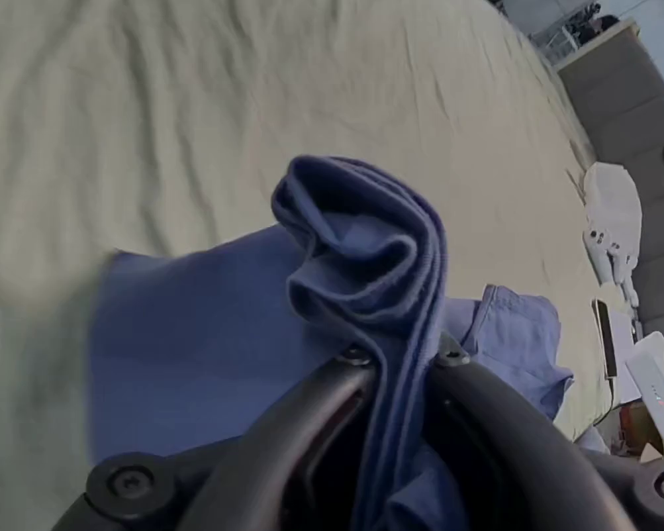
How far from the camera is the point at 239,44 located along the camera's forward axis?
0.29 meters

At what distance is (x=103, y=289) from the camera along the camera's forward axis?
0.19m

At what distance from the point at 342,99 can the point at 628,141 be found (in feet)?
3.40

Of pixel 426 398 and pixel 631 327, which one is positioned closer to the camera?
pixel 426 398

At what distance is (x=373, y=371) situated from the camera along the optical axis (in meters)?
0.09

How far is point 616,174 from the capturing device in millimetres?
757

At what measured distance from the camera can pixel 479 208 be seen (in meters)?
0.45

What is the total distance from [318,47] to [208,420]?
354 mm

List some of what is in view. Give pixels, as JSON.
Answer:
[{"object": "blue short-sleeved shirt", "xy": [199, 334]}]

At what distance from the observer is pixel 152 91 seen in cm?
23.6

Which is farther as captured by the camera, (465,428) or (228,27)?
(228,27)

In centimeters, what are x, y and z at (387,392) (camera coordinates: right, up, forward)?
(1.2, -3.2, 9.0)

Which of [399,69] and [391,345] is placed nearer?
[391,345]

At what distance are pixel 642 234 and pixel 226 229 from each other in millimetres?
1093

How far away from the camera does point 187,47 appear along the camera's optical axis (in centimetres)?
25.8

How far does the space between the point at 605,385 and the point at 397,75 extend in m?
0.64

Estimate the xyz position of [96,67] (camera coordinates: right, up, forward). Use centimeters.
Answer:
(-17.5, 12.3, 21.1)

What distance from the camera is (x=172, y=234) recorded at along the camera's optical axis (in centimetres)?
22.7
